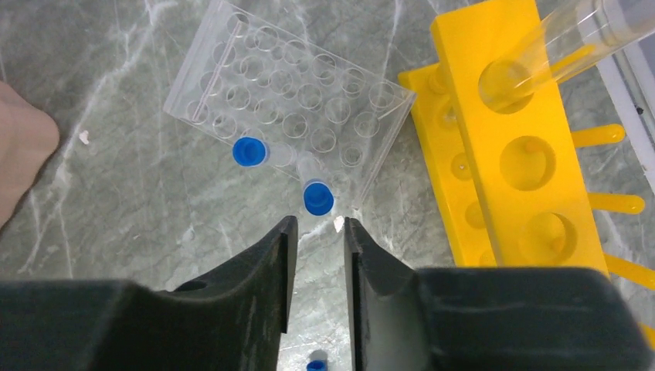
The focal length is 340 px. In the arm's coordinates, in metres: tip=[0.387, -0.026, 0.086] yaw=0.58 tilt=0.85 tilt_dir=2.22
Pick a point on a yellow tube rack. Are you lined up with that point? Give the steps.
Yellow tube rack: at (510, 131)
Spot straight below the gripper: (334, 208)
Error right in the image ≈ 0.076 m
Error up in the image ≈ 0.040 m
Image right, in the arm's axes = (cos(yaw), sin(yaw)) = (cos(0.58), sin(0.58)) = (0.836, 0.548)
Image up, in the arm's axes = (-sin(yaw), cos(yaw)) = (-0.548, 0.836)
Move = error right × image right + error up × image up = 0.076 × (0.836, 0.548) + 0.040 × (-0.548, 0.836) = (0.042, 0.075) m
Target = tip + move = (0.387, -0.026) + (0.042, 0.075) = (0.429, 0.049) m
Length of the move = √(0.042² + 0.075²) = 0.086 m
Lined up (within 0.02 m)? 0.086 ≥ 0.02, so no
